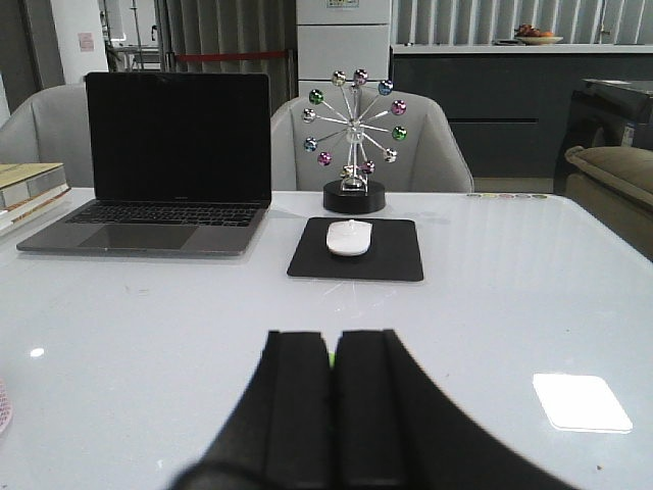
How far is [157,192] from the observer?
0.851 metres

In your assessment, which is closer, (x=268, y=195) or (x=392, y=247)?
(x=392, y=247)

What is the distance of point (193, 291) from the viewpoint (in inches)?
22.39

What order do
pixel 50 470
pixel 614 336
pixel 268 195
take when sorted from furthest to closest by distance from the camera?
1. pixel 268 195
2. pixel 614 336
3. pixel 50 470

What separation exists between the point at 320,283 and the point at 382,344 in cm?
47.7

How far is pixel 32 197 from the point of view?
0.774 meters

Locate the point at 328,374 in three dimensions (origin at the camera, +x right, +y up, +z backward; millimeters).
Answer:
(1, -28, -100)

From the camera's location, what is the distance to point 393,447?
0.267ft

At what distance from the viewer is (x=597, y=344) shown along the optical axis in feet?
1.540

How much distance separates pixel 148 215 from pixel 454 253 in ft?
1.499

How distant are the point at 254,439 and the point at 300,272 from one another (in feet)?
1.736

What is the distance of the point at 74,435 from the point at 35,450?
0.085 ft

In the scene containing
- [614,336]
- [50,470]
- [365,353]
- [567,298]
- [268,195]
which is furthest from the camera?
[268,195]

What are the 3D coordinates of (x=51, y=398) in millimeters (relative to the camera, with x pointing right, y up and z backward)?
(-216, -132, -403)

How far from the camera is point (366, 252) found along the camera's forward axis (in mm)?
662

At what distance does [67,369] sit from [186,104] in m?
0.493

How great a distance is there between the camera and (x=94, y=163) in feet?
2.779

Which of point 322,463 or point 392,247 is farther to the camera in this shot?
point 392,247

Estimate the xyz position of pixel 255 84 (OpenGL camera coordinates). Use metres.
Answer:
(-0.106, 0.235, -0.793)

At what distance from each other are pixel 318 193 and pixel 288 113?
26.2 cm

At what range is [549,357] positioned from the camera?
451 mm

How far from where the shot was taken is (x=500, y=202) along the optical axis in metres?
0.859

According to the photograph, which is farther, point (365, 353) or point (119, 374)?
point (119, 374)
